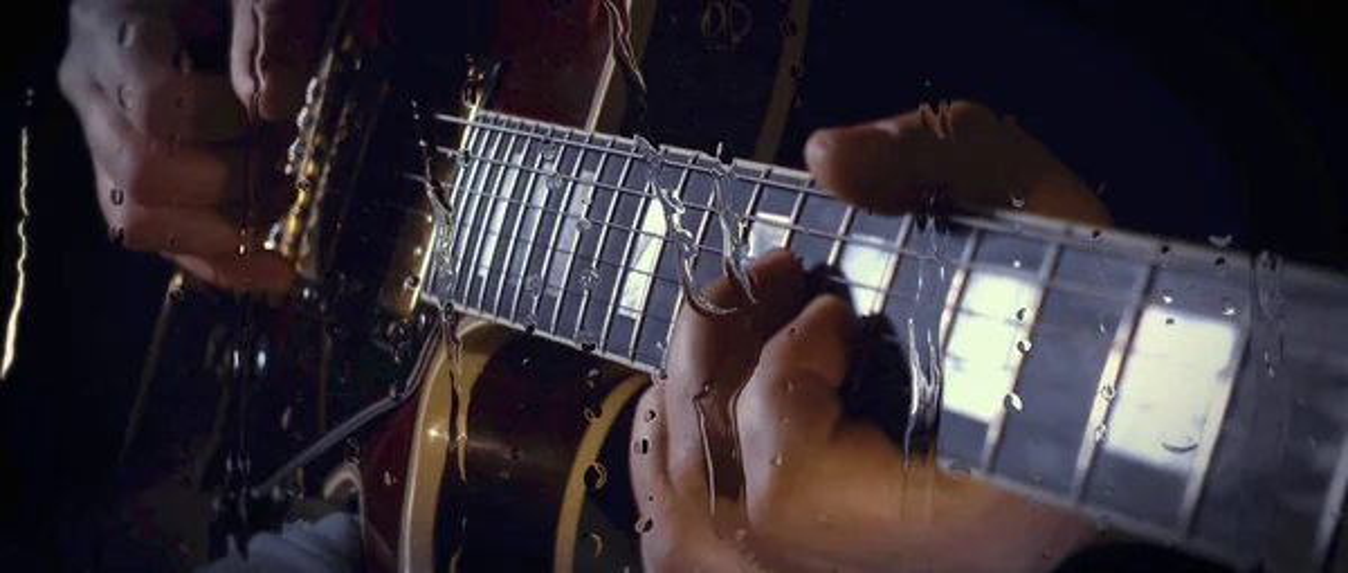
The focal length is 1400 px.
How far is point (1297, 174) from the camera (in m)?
0.258
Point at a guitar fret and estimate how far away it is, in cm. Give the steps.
Pixel: (1108, 389)
Opposite edges: (1072, 499), (1149, 266)
Span in pixels = sqrt((1149 - 1072)^2 + (499 - 266)^2) = 245 px
Real span ≈ 4.6 cm
Distance from the camera = focal length * real span / span in pixels = 1400 * 4.6 / 245 = 26.3 cm
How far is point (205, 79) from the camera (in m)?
0.360
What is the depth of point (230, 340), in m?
0.368
